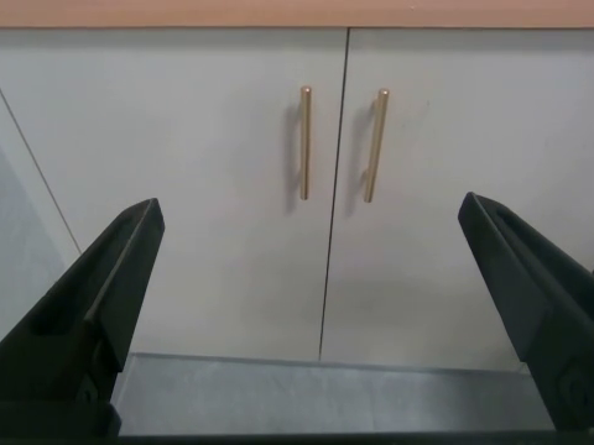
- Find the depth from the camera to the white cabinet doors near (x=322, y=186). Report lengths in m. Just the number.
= 0.481
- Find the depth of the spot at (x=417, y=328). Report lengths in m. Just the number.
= 0.674
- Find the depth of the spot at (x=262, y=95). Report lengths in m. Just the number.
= 0.407
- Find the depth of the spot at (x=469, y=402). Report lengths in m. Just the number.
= 0.802
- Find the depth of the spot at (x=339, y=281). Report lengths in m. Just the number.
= 0.599
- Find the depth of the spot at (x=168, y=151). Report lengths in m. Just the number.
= 0.458
